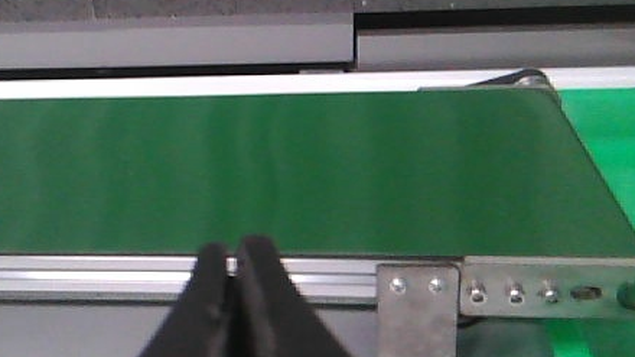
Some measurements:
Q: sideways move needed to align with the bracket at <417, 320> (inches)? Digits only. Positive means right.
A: 3.0
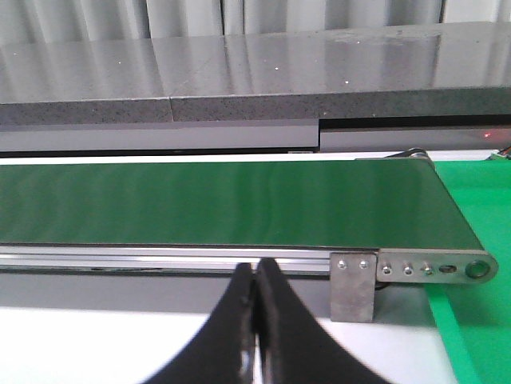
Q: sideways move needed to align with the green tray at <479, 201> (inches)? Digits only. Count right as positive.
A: 10.1
